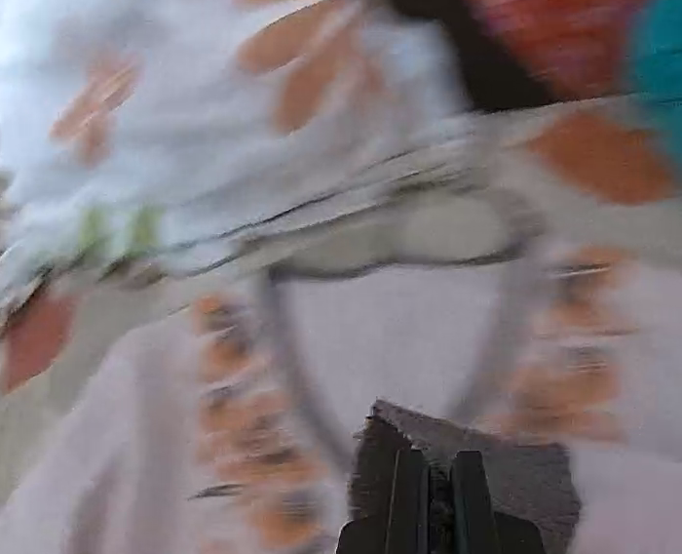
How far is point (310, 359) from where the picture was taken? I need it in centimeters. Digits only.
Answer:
33.2
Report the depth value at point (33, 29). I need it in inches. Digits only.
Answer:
14.6
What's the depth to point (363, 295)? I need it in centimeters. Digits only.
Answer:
34.2
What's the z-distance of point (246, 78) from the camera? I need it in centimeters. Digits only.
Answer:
34.6
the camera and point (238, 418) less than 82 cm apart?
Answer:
Yes
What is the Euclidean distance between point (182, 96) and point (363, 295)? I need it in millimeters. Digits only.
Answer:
169
